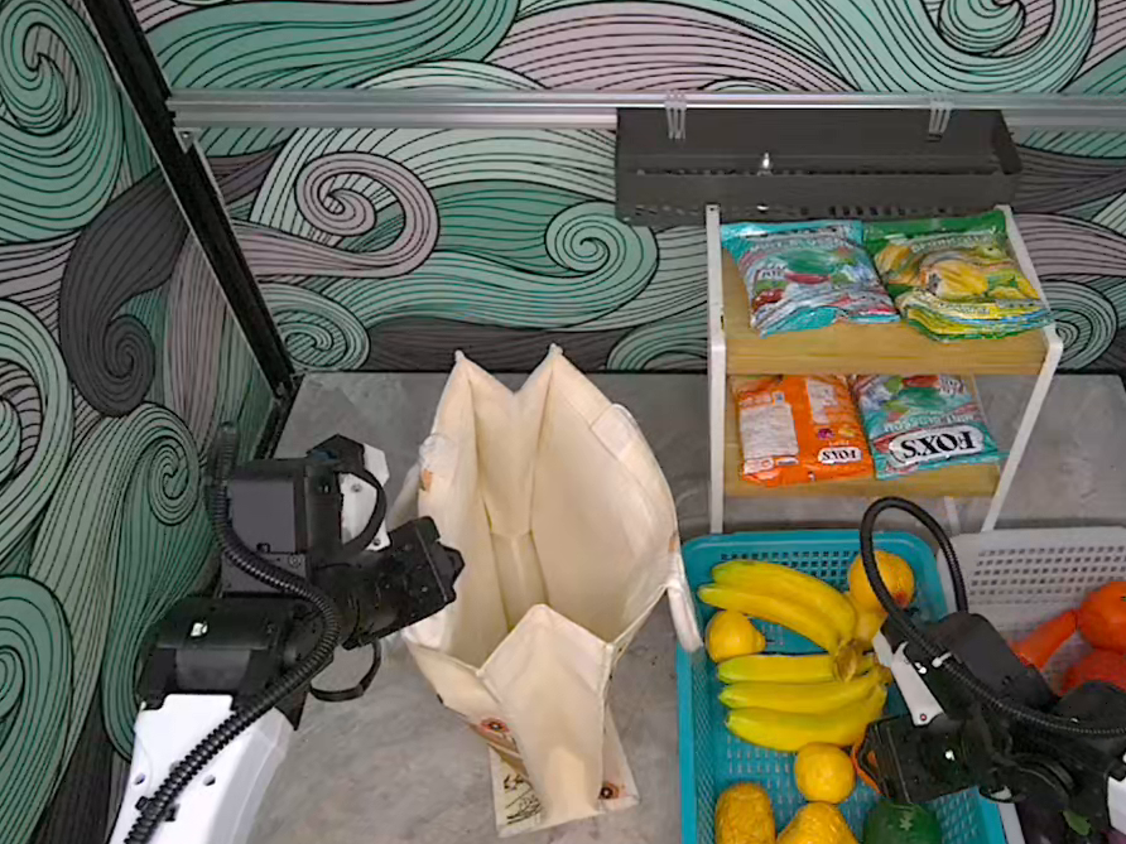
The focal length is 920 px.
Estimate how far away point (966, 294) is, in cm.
79.2
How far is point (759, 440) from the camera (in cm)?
93.0
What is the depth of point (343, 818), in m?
0.86
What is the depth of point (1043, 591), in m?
0.98
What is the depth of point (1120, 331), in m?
1.24
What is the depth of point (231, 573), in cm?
53.9
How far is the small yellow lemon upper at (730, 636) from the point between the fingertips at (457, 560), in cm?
31.2
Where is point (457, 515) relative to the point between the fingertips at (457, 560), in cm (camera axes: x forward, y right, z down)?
2.2, -0.5, -3.6
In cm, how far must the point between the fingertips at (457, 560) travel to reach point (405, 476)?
8.2
